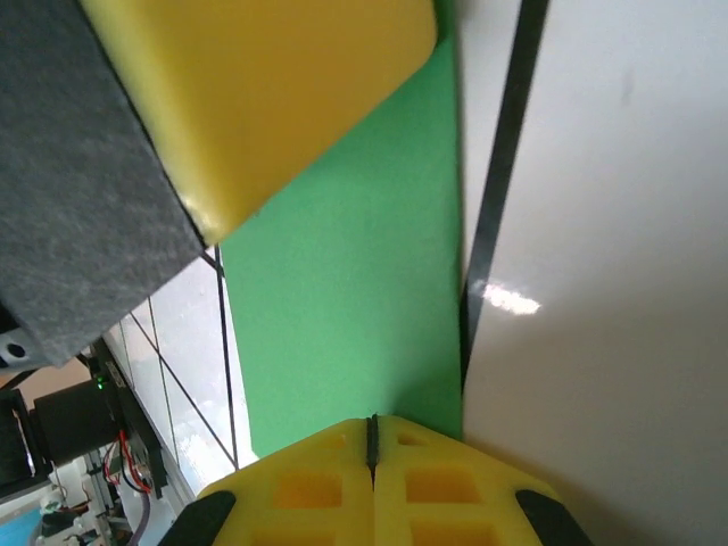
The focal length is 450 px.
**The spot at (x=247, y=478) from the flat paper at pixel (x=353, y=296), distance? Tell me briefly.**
Looks like 1.7 inches.

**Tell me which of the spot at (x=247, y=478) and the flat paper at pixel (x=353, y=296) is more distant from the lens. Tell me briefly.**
the flat paper at pixel (x=353, y=296)

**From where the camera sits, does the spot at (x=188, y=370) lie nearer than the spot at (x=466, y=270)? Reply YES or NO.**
NO.

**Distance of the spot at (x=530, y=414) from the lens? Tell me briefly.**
2.7 inches, roughly.

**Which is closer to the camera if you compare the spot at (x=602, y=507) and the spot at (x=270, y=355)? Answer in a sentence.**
The spot at (x=602, y=507) is closer to the camera.

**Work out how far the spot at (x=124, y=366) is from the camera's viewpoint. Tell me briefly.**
About 15.5 inches.

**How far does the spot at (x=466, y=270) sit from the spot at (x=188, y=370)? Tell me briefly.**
Approximately 7.5 inches.

